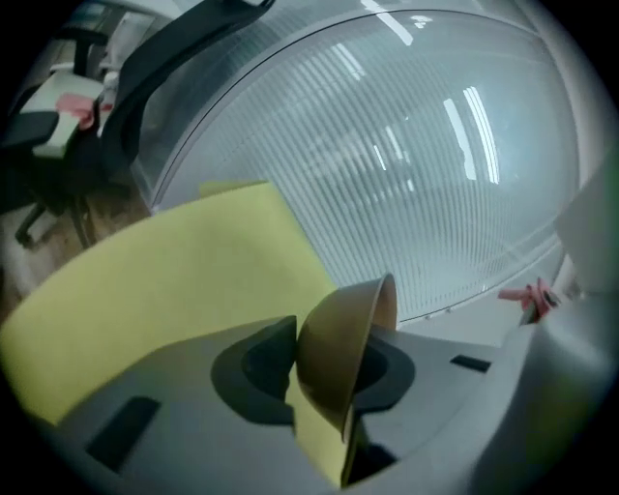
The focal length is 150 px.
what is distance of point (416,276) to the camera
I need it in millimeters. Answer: 459 mm
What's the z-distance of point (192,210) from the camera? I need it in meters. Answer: 0.148 m
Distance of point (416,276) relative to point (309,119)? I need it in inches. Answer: 23.8 in
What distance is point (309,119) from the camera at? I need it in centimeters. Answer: 30.5 cm
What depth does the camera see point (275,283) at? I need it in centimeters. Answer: 25.4 cm
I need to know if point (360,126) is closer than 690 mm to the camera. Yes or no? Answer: yes
